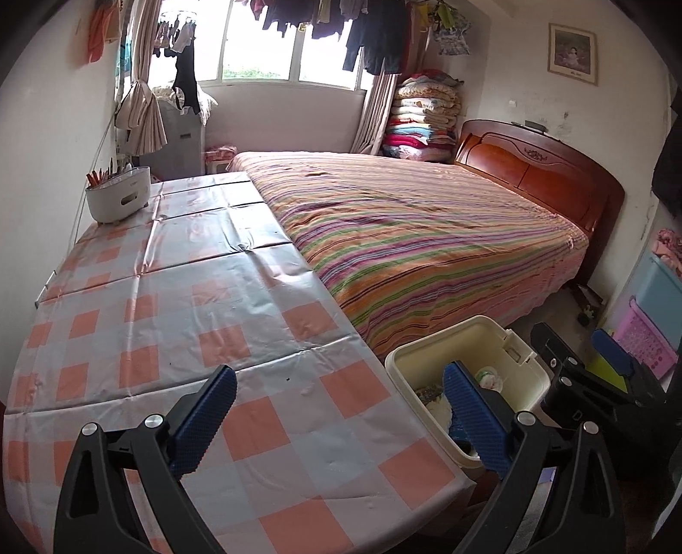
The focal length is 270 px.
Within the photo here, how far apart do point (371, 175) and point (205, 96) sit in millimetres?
1730

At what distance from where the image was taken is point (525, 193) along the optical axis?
5.536ft

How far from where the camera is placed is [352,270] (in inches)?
17.68

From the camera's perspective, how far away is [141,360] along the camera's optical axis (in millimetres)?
236

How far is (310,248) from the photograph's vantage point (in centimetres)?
51.8

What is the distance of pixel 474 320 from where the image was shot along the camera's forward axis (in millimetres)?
368

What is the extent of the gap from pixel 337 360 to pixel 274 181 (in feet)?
2.534

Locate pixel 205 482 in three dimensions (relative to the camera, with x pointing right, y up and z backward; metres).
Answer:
(-0.114, -0.171, -0.150)

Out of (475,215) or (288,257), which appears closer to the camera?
(288,257)

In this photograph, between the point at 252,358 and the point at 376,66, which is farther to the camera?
the point at 376,66

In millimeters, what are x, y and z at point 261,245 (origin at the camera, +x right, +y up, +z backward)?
(-150, 60, -485)

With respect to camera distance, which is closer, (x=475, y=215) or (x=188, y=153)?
(x=475, y=215)

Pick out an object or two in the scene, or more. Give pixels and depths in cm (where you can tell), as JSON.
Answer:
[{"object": "checked tablecloth", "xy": [176, 308], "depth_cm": 31.7}, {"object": "white pen holder", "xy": [118, 194]}]

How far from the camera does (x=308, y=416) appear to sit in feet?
0.741

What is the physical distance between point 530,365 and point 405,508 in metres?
0.283

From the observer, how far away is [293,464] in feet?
0.600

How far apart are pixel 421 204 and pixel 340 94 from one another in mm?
2426

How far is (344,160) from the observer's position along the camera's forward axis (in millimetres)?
1324
